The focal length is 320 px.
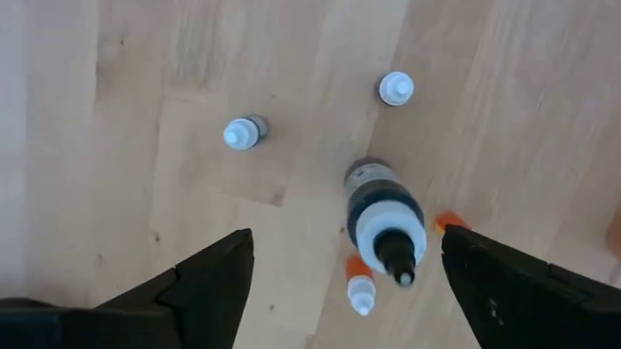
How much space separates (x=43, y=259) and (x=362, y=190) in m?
0.270

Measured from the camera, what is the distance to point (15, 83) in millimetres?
223

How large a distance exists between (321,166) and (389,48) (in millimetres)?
86

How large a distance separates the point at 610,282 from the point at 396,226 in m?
0.207

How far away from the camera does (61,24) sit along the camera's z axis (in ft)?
0.687

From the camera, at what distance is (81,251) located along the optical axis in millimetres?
256

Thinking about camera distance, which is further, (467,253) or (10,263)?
(10,263)

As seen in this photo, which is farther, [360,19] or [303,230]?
[303,230]

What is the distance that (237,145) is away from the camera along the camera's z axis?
0.174 metres

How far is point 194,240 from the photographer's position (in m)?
0.245

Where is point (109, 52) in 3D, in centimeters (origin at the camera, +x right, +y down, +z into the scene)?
(-13.1, -8.0, 21.0)

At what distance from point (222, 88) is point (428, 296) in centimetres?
21.3

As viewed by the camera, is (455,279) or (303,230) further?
(303,230)

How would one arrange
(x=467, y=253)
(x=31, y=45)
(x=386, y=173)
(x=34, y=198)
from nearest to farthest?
(x=467, y=253) < (x=386, y=173) < (x=31, y=45) < (x=34, y=198)

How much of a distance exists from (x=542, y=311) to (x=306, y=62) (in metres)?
0.176

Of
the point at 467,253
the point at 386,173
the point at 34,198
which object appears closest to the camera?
the point at 467,253

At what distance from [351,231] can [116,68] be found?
0.611ft

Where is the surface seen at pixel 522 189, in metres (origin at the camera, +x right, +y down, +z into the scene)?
(0.141, 0.010, 0.210)

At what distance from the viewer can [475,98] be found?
0.196 m

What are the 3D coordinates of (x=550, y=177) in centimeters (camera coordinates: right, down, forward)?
(15.7, 0.2, 20.5)

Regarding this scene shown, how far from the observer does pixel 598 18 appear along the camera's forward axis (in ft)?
0.586

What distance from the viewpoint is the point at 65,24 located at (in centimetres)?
20.9

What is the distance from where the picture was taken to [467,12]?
18.4 cm
